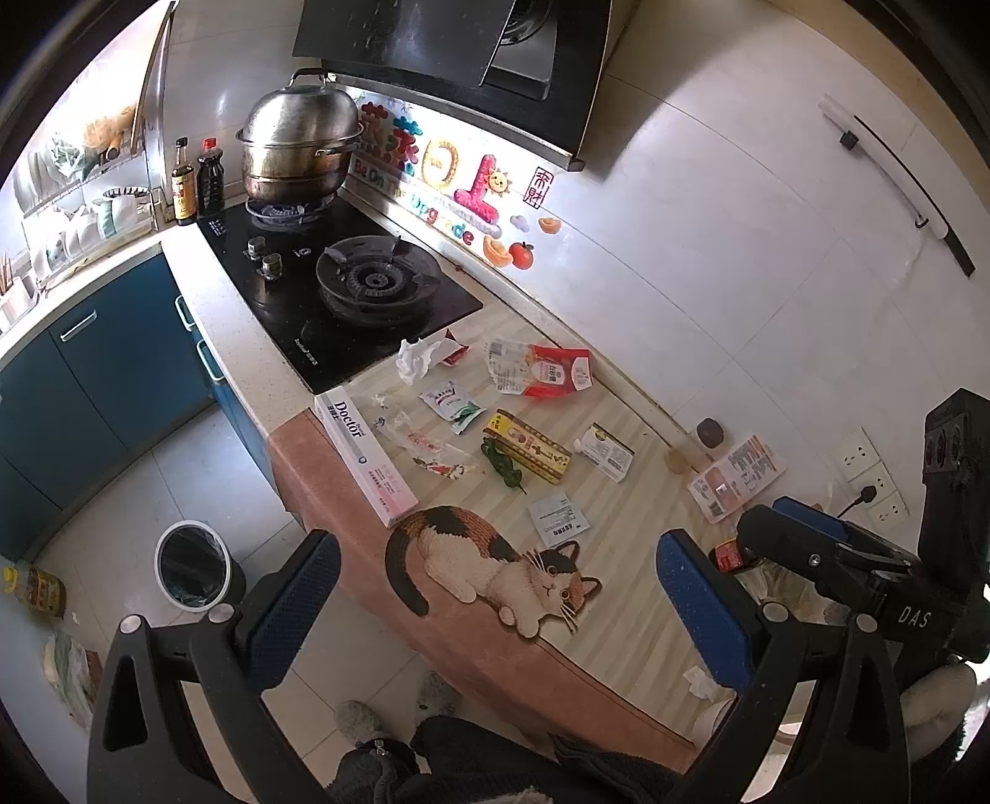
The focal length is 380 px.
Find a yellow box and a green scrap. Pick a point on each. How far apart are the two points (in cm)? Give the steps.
Yellow box: at (531, 446), depth: about 56.5 cm
Green scrap: at (503, 464), depth: about 53.7 cm
Gap in the image plane: about 4.9 cm
Depth gap = 56.5 - 53.7 = 2.8 cm
Distance = sqrt(gap in the image plane^2 + depth gap^2) = sqrt(4.9^2 + 2.8^2) = 5.6 cm
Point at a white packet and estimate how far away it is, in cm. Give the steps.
Pixel: (558, 519)
Edge pixels: (547, 496), (569, 539)
Size in the image = sqrt((569 - 547)^2 + (539 - 496)^2) = 48 px
Physical size: about 7.1 cm
Depth = focal length * physical size / size in the image = 380 * 7.1 / 48 = 56.2 cm
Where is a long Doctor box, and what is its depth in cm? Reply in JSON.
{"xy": [365, 454], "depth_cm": 45.2}
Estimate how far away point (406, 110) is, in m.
0.630
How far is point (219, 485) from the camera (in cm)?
103.4
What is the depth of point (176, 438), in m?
1.041
